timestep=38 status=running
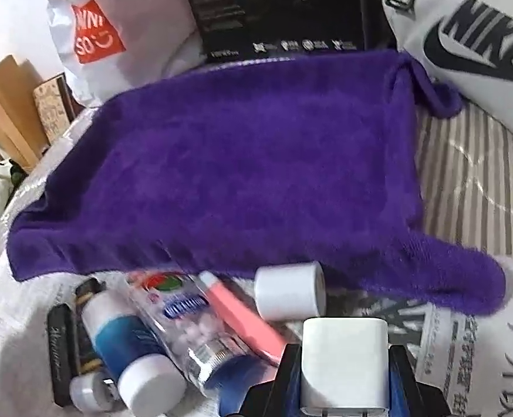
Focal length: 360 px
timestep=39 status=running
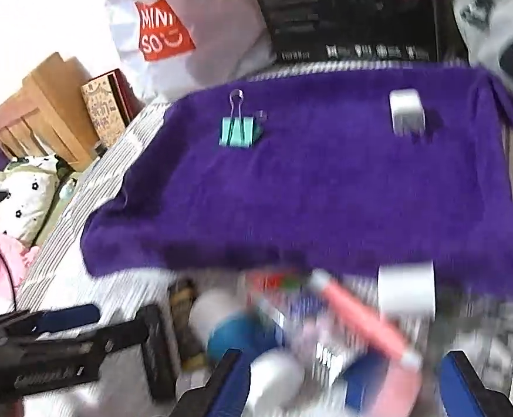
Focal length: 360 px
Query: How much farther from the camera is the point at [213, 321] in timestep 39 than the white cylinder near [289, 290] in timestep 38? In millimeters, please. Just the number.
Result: 31
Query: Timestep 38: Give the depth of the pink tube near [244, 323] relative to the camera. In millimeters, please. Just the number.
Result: 183
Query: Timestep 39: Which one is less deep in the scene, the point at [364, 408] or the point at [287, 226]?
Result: point at [364, 408]
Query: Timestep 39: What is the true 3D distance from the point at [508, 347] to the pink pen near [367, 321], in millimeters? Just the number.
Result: 83
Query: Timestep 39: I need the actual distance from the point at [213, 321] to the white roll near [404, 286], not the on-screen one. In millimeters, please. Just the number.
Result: 110
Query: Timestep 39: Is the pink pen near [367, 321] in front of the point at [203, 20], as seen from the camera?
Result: yep
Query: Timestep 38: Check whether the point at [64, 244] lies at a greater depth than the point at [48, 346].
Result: yep
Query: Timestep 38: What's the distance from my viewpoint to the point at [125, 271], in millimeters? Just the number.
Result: 250
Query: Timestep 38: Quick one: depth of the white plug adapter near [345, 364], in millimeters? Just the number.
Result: 94
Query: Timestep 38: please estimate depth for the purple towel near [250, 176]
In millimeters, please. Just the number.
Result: 270
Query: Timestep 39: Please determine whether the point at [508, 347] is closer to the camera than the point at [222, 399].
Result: nope
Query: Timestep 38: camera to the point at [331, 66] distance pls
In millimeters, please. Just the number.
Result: 301
